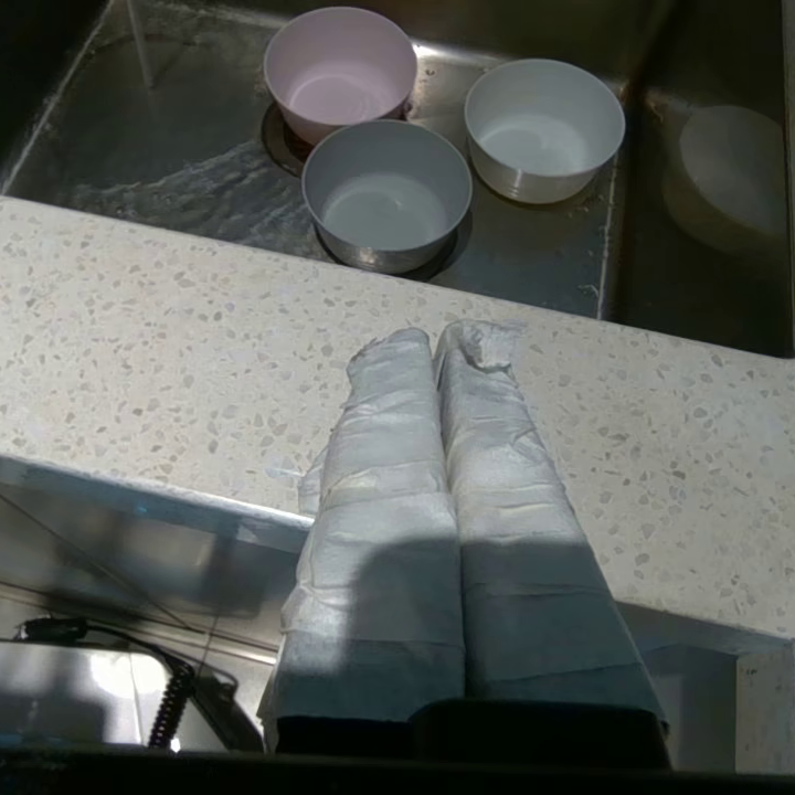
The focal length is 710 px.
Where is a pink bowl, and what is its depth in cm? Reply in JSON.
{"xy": [338, 64], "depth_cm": 59.5}
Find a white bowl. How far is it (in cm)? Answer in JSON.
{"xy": [543, 114], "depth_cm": 57.3}
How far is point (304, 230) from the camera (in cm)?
53.8
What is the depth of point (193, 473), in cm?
22.7
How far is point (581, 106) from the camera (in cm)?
56.2
